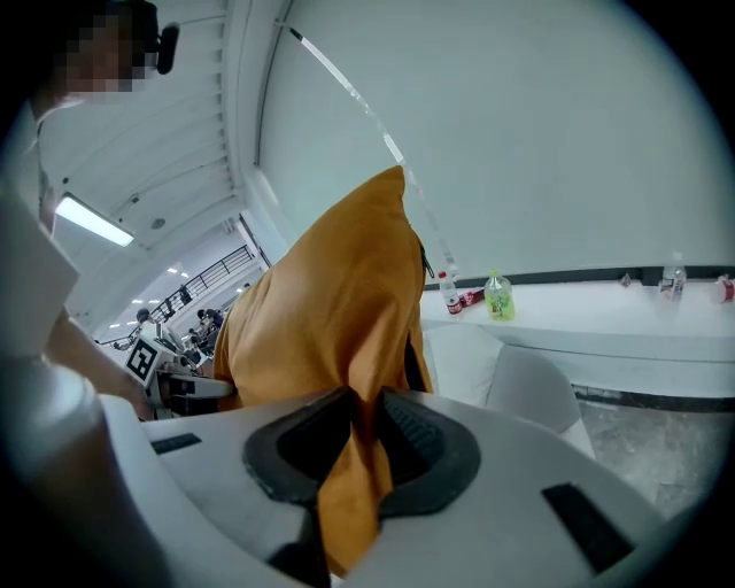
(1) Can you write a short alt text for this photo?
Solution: Fisheye view of a gripper holding an orange-brown fabric item in a white room, with a person at the left and bottles along a ledge.
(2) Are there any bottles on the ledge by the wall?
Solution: Yes, there are several.
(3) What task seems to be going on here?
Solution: A gripper seems to be picking up or moving an orange-brown cushion or similar fabric item.
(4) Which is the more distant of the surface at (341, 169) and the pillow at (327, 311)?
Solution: surface at (341, 169)
